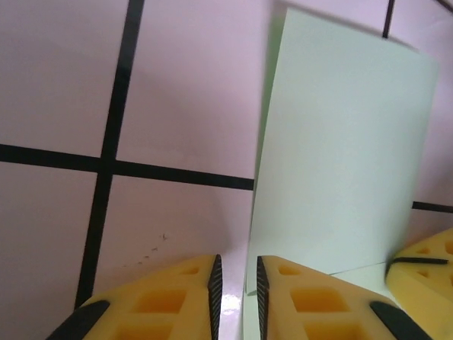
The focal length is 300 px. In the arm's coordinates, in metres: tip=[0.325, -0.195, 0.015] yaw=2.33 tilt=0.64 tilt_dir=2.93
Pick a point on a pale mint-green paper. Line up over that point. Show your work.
Pale mint-green paper: at (352, 95)
Going straight down, the gripper lands at: (226, 258)
Error right in the image ≈ 0.059 m
Error up in the image ≈ 0.056 m
Image right, in the arm's axes = (cos(yaw), sin(yaw)) = (cos(2.33), sin(2.33)) = (-0.688, 0.725)
Image up, in the arm's axes = (-sin(yaw), cos(yaw)) = (-0.725, -0.688)
Move = error right × image right + error up × image up = 0.059 × (-0.688, 0.725) + 0.056 × (-0.725, -0.688) = (-0.081, 0.004) m
Goal = tip + move = (0.325, -0.195) + (-0.081, 0.004) = (0.244, -0.191) m
Length of the move = √((-0.081)² + 0.004²) = 0.081 m
Already lined up (within 0.02 m)? 0.081 ≥ 0.02, so no
